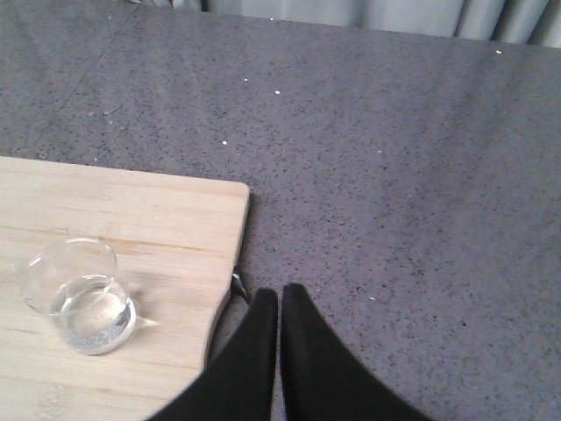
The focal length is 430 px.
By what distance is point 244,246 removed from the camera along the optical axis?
1.124ft

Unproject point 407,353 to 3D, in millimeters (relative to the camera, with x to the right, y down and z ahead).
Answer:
(83, 103, 291)

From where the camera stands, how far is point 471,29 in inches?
22.33

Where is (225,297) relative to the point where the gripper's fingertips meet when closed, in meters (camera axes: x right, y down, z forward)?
(-0.041, 0.035, 0.182)

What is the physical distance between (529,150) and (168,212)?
1.158ft

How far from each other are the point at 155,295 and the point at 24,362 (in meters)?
0.083

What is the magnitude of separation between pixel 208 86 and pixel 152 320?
0.288 metres

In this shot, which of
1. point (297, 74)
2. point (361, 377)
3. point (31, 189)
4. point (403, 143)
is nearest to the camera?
point (361, 377)

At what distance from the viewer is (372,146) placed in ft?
1.401

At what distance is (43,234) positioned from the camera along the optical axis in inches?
12.64

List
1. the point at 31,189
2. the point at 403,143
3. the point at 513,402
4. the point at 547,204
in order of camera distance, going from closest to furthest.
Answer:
1. the point at 513,402
2. the point at 31,189
3. the point at 547,204
4. the point at 403,143

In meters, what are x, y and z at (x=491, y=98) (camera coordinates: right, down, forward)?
(0.233, -0.115, 0.487)

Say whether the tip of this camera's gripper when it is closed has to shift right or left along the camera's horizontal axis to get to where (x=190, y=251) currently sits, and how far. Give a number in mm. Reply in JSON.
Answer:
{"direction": "left", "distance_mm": 69}

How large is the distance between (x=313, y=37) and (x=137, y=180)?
1.063ft

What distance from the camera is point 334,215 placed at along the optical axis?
367mm

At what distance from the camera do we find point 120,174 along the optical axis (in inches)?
14.26

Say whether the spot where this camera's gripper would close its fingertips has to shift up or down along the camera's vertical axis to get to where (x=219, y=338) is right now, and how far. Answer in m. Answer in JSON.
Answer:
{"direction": "down", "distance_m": 0.061}

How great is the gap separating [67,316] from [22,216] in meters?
0.137

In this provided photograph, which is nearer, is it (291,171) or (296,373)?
(296,373)

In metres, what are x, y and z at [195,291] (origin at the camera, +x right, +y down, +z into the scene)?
(-0.061, 0.062, 0.294)

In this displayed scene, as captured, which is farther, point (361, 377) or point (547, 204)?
point (547, 204)

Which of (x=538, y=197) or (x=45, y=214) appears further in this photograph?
(x=538, y=197)

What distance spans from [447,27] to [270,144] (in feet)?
1.051

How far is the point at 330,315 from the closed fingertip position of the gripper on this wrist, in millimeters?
199

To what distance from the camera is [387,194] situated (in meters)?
0.385

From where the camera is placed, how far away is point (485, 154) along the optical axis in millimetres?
425

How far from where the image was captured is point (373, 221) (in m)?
0.364
